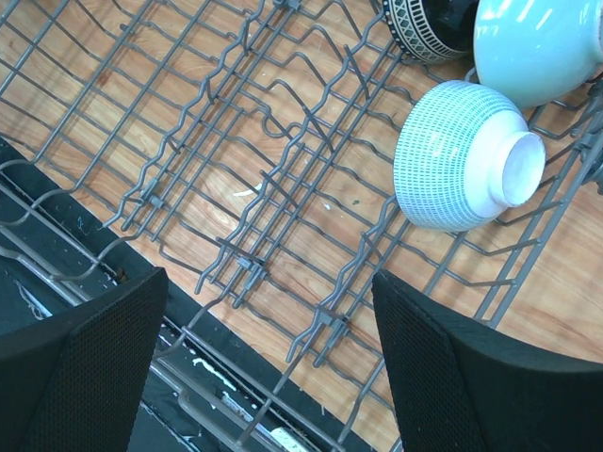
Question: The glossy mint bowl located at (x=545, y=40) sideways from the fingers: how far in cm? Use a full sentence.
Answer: The side offset from the fingertips to the glossy mint bowl located at (x=545, y=40) works out to 17.6cm right.

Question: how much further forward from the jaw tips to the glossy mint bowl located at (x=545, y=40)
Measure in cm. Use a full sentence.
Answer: Looking down the gripper's axis, the fingertips are behind the glossy mint bowl located at (x=545, y=40) by 18.1cm.

